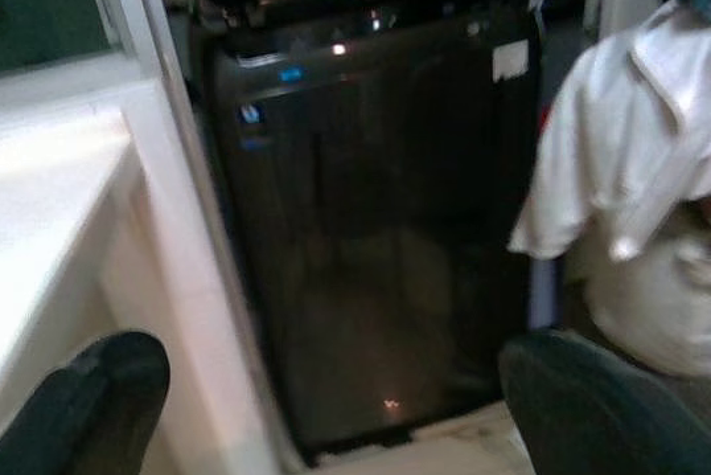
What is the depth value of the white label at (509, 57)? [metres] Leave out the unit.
0.809

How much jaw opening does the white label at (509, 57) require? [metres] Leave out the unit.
0.053

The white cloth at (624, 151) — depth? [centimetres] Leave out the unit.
52.3

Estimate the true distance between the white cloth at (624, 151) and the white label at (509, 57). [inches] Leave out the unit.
14.3

